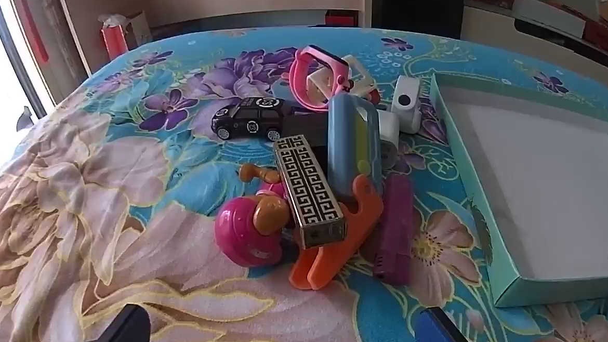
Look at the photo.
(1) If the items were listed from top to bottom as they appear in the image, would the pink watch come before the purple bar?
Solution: yes
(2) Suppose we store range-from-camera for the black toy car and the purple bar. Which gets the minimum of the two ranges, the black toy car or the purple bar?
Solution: the purple bar
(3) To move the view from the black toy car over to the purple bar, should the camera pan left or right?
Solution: right
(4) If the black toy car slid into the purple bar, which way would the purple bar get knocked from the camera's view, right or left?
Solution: right
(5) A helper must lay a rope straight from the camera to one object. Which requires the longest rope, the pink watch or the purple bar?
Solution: the pink watch
